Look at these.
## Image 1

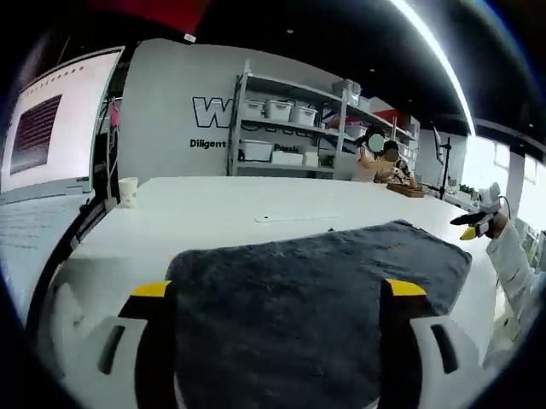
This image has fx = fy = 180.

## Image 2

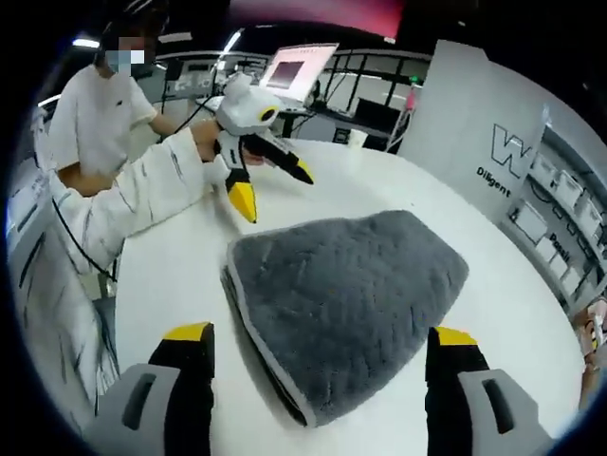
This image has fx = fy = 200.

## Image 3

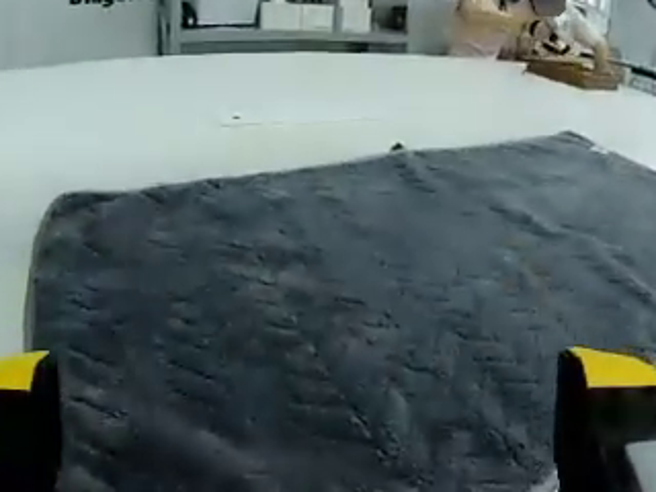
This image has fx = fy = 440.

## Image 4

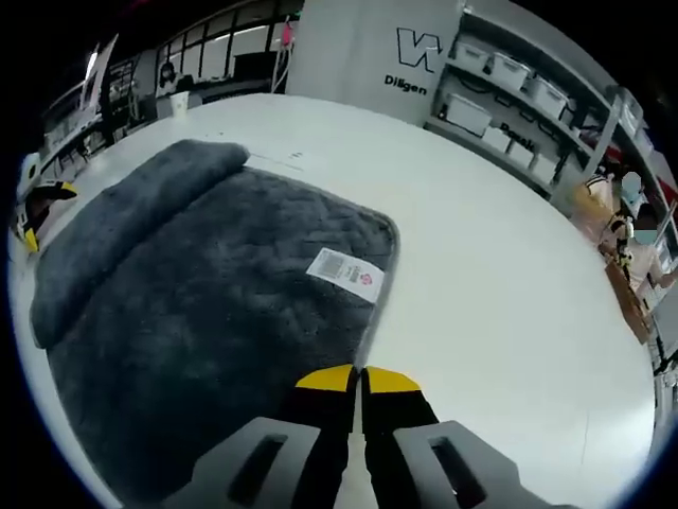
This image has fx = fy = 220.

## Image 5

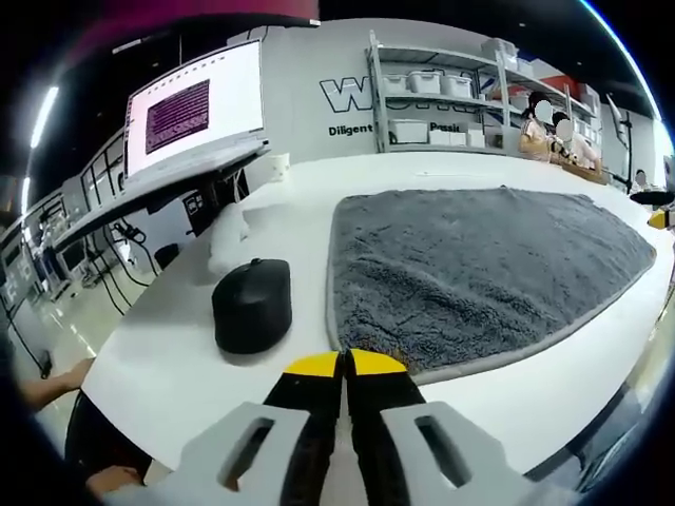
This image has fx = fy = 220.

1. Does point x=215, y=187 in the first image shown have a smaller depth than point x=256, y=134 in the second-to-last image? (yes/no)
no
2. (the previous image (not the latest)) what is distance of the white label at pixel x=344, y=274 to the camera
6.3 in
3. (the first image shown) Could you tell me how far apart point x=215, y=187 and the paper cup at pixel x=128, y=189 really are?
14.7 in
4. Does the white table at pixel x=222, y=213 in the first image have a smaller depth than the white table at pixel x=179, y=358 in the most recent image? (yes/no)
no
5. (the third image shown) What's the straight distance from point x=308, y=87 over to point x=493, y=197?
18.2 in
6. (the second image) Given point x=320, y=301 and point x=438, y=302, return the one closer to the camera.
point x=320, y=301
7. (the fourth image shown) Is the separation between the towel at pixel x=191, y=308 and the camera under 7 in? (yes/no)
yes
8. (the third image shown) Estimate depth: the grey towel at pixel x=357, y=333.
9.0 in
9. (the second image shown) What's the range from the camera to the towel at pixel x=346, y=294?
7.1 in
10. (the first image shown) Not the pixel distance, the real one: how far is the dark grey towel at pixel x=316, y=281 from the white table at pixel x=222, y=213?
12.7 in
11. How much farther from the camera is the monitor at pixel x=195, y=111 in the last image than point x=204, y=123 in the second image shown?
2.0 in
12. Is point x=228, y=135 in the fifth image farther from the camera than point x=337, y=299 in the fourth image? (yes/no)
yes
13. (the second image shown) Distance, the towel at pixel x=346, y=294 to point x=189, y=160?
11.0 in
